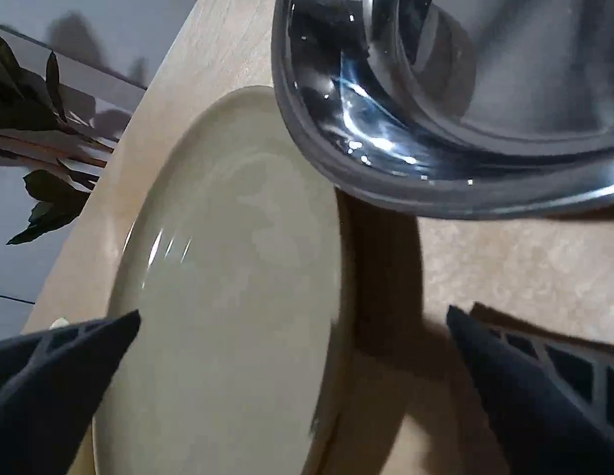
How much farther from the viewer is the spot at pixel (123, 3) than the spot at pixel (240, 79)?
1125 mm farther.

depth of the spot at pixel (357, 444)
144 mm.

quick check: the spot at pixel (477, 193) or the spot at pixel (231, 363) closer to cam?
the spot at pixel (477, 193)

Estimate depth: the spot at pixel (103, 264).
About 403 mm from the camera.

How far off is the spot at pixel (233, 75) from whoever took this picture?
Estimated at 287 mm.

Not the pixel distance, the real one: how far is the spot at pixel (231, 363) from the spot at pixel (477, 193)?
Close to 148 mm.

